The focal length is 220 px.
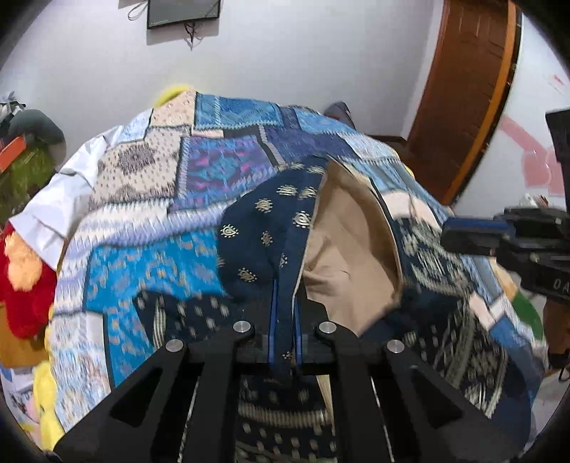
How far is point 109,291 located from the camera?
224mm

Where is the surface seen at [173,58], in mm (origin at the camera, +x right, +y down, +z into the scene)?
(-632, -969, 832)

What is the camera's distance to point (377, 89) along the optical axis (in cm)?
147.8

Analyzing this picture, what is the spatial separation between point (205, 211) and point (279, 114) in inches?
16.99

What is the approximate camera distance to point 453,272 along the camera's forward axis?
249 millimetres

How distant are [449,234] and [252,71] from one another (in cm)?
142.9

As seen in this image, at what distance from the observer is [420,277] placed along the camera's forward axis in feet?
0.837

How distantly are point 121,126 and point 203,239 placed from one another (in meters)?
0.513

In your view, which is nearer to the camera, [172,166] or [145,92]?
[172,166]

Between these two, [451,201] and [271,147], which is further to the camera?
[451,201]

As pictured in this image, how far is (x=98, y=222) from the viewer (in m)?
0.293

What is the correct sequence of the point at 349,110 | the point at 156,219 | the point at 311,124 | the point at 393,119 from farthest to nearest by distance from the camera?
the point at 393,119, the point at 349,110, the point at 311,124, the point at 156,219

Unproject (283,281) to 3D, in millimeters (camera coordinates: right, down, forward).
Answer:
(-1, 23, 95)

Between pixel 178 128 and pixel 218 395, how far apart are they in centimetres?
59.5

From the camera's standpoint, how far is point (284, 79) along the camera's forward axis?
121.4cm

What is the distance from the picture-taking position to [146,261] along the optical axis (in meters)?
0.279

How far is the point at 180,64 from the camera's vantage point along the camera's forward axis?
2.897 feet
